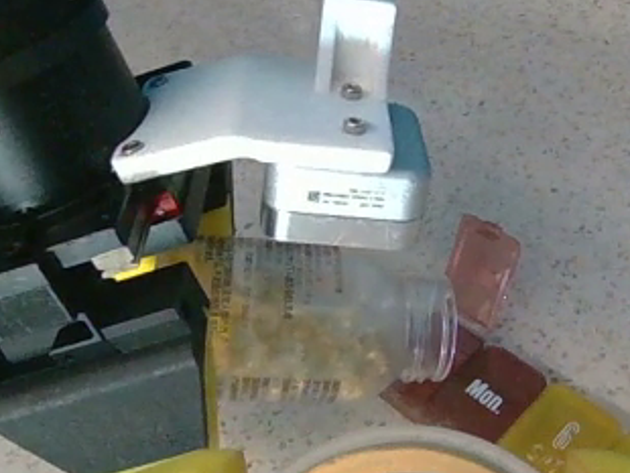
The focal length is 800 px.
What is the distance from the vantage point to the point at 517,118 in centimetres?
40.9

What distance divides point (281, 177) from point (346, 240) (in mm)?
24

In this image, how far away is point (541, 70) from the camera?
1.421ft

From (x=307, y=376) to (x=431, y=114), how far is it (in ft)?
0.742

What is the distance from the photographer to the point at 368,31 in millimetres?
212

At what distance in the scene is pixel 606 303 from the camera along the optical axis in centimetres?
31.4

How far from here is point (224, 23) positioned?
549 millimetres

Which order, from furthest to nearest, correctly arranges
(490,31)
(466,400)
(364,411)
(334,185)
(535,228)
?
(490,31)
(535,228)
(364,411)
(466,400)
(334,185)

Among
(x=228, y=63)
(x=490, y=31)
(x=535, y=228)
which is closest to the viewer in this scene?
(x=228, y=63)

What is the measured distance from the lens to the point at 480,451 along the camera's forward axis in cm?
7.6

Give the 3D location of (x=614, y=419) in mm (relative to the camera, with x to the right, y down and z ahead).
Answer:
(98, 60, 254)

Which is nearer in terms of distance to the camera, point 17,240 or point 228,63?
point 17,240

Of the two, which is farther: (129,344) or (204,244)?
(204,244)

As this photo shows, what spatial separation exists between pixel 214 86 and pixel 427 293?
0.092m

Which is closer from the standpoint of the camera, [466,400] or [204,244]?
[204,244]

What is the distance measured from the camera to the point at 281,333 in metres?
0.233

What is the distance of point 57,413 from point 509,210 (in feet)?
0.742

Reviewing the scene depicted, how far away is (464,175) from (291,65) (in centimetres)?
18.2

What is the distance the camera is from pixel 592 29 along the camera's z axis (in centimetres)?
45.2

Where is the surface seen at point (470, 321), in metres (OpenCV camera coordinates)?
(0.059, 0.032, 0.297)

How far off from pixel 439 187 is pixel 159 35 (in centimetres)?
26.6

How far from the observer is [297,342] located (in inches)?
9.24

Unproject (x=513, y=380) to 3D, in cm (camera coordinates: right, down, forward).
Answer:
(6.9, 5.0, 27.2)
